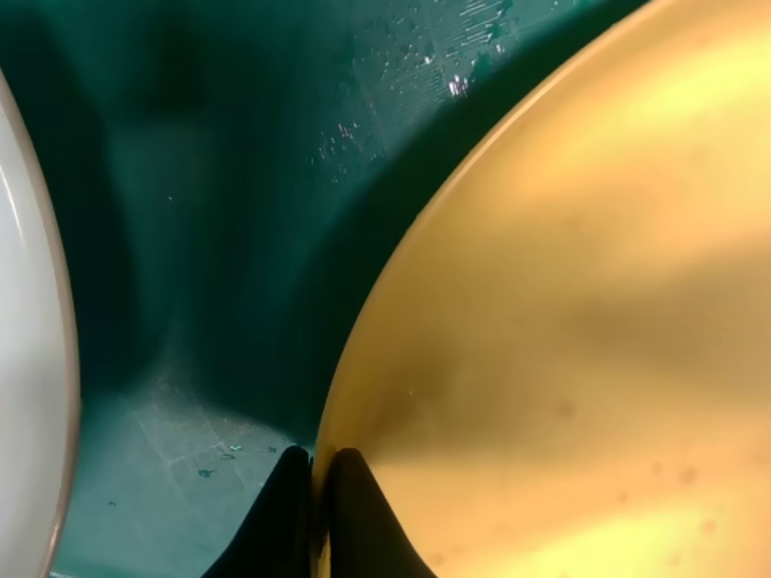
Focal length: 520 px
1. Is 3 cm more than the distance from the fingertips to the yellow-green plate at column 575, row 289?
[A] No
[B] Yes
A
